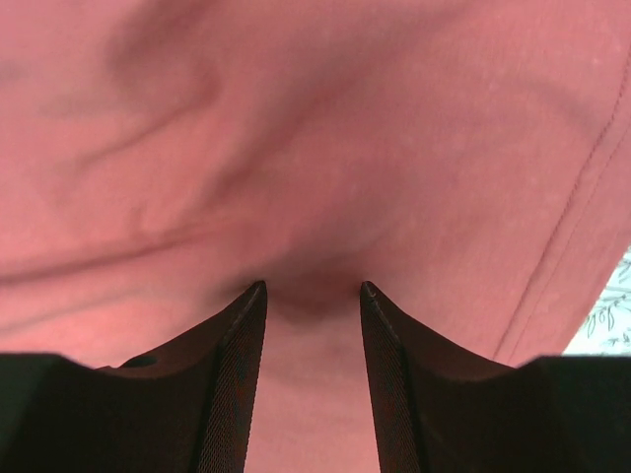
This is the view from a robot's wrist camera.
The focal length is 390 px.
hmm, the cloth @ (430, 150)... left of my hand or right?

Right.

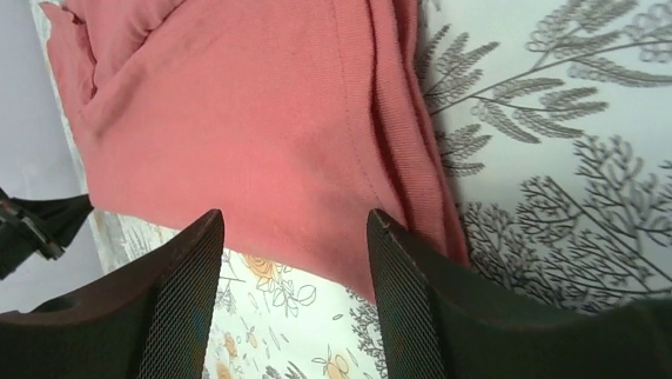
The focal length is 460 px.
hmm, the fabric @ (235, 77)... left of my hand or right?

Left.

